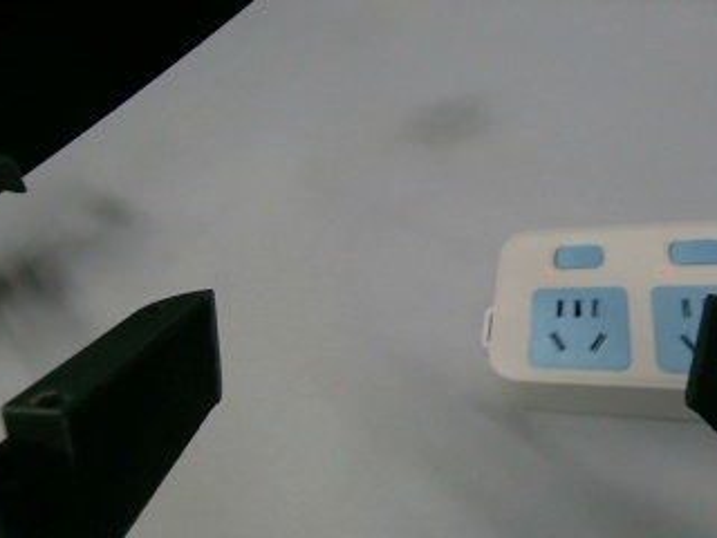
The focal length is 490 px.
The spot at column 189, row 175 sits 412mm from the camera.
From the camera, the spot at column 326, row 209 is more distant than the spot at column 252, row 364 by 52mm.
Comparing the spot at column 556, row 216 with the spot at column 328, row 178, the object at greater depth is the spot at column 328, row 178.
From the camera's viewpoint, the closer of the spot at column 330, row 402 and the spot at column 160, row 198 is the spot at column 330, row 402.
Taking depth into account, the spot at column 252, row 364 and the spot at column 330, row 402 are 56mm apart.
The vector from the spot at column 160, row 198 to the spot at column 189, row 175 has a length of 29mm.
